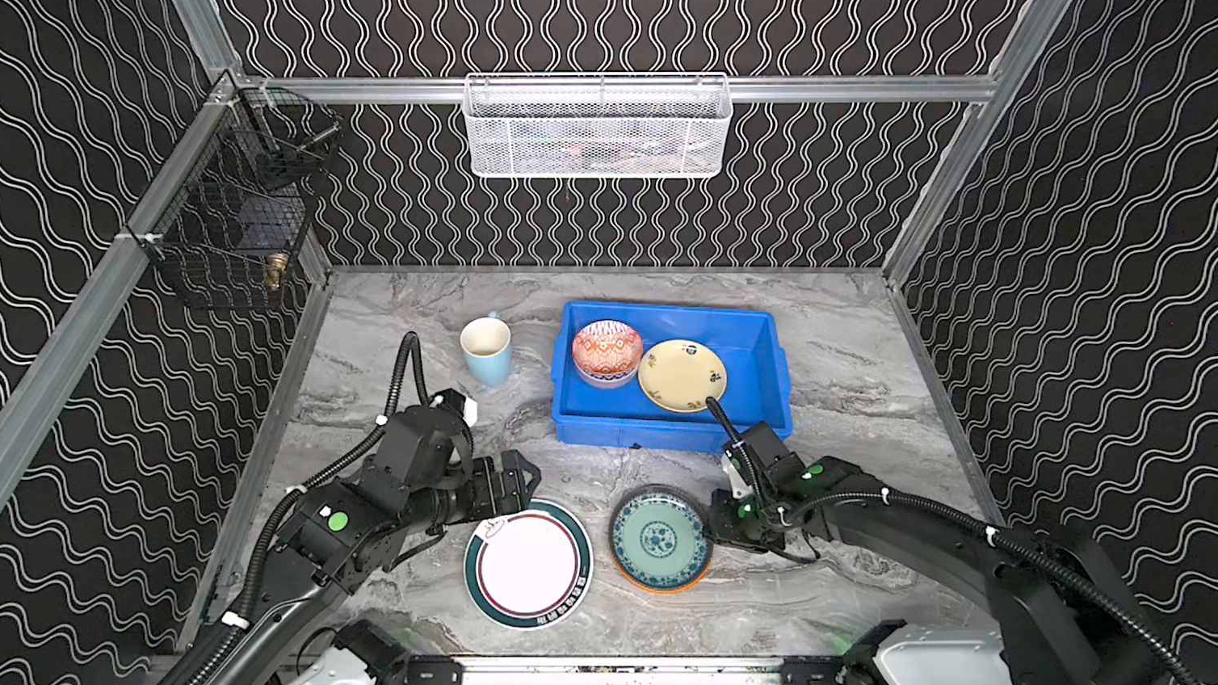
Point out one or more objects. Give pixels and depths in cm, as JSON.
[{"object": "lavender ceramic bowl", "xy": [597, 381], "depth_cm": 97.8}, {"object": "orange patterned ceramic bowl", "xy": [603, 349], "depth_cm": 104.6}, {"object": "white wire mesh basket", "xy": [614, 113], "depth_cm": 60.4}, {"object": "black wire basket", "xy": [232, 238], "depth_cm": 95.6}]
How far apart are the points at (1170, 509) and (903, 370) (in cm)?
44.0
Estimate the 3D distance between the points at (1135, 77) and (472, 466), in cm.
90.0
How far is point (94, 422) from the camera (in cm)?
68.5
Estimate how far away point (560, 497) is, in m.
0.923
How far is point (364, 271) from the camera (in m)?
1.251
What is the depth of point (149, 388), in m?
0.770
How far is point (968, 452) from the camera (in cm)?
102.8
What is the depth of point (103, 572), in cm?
70.2
